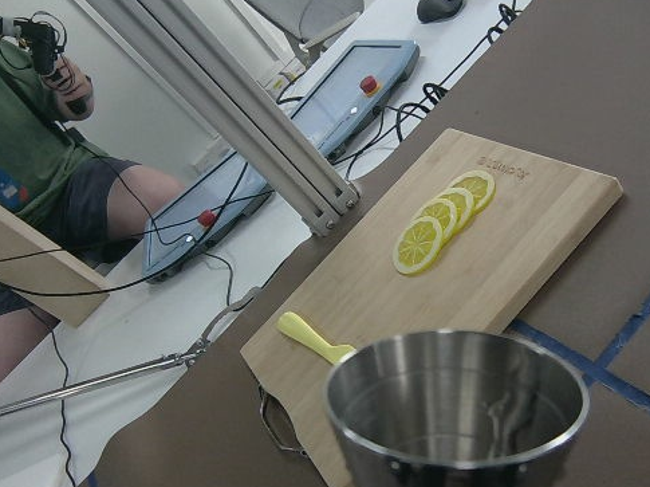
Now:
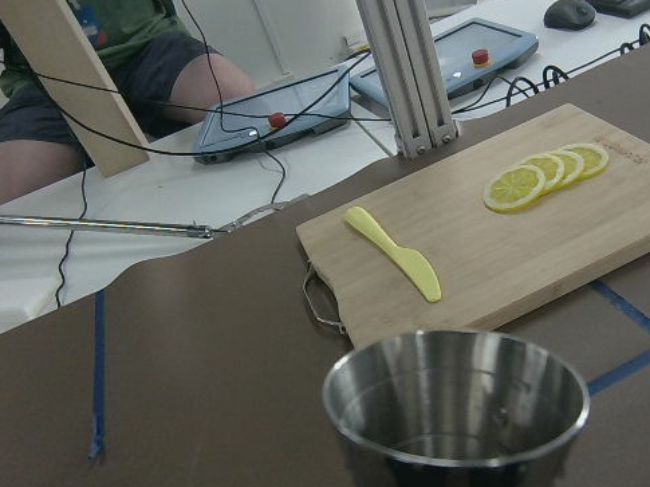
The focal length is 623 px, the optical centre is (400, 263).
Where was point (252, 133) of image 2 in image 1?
[189, 239]
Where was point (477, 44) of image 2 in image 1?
[364, 70]
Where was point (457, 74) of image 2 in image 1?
[354, 109]
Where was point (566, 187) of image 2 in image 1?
[463, 228]
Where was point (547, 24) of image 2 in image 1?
[423, 20]
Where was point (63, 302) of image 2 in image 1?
[74, 477]
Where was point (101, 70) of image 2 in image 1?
[32, 235]
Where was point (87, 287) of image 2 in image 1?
[89, 457]
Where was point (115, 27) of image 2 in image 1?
[32, 178]
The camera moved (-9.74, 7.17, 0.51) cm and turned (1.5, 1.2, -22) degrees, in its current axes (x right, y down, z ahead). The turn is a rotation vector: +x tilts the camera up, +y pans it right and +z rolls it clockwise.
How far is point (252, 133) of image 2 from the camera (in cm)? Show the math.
Match in image 1: (189, 239)
Lens distortion: small
With the camera's turn undone = (189, 239) rotated by (-1.5, -1.2, 22) degrees = (197, 175)
Parallax in x = 197 − 252 = -55 px
Pixels from centre = 197 − 400 = -203 px
Depth = (focal length × move right − pixels from centre × move ahead) ÷ parallax = (623 × (-9.74) − (-203) × 0.51) ÷ (-55) = (-6068.02 − (-103.53)) ÷ (-55) = -5964.49 ÷ (-55) = 108.4 cm
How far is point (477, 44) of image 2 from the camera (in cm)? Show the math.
Match in image 1: (364, 70)
Lens distortion: small
With the camera's turn undone = (364, 70) rotated by (-1.5, -1.2, 22) degrees = (423, 85)
Parallax in x = 423 − 477 = -54 px
Pixels from centre = 423 − 400 = 23 px
Depth = (focal length × move right − pixels from centre × move ahead) ÷ parallax = (623 × (-9.74) − 23 × 0.51) ÷ (-54) = (-6068.02 − 11.73) ÷ (-54) = -6079.75 ÷ (-54) = 112.6 cm
